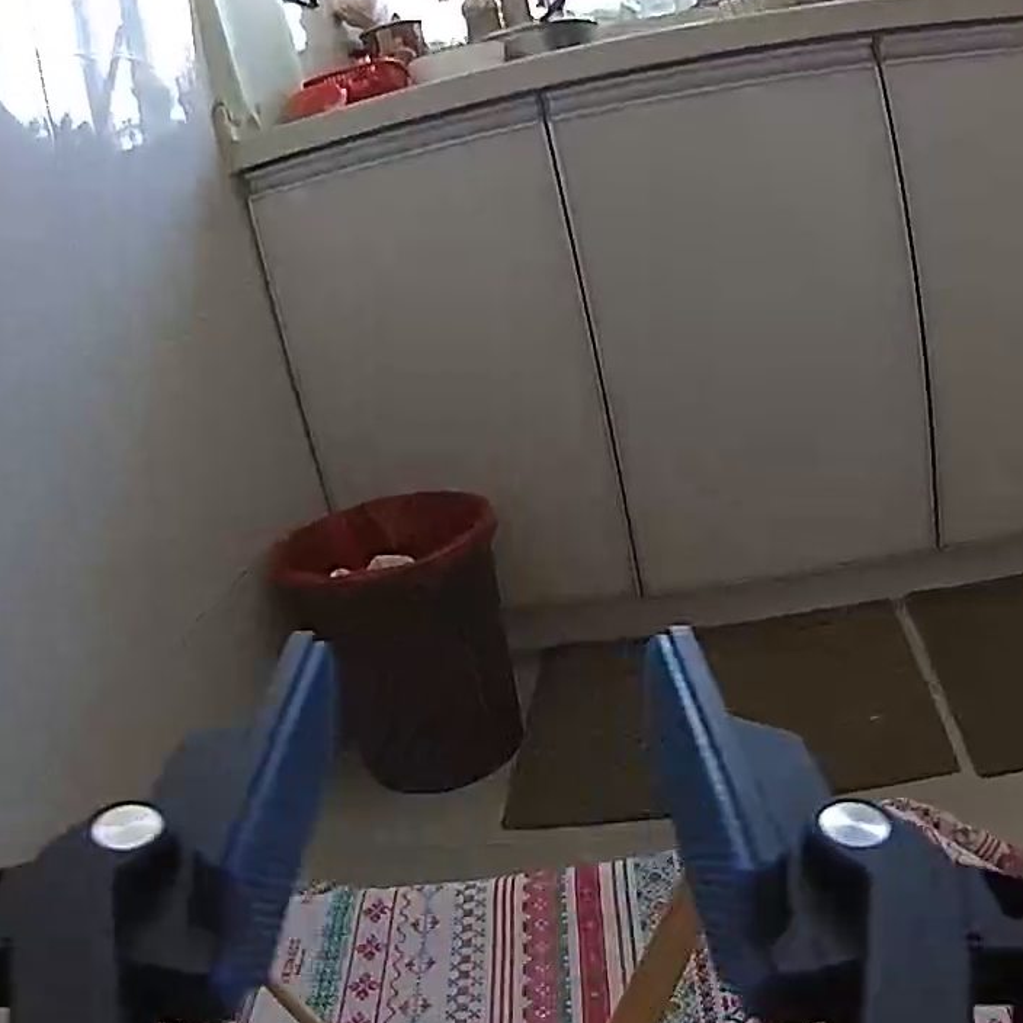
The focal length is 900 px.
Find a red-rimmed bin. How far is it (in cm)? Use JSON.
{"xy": [393, 577], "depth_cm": 90.8}
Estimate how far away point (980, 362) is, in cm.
99.5
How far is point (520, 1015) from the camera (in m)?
0.383
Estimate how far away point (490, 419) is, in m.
1.143
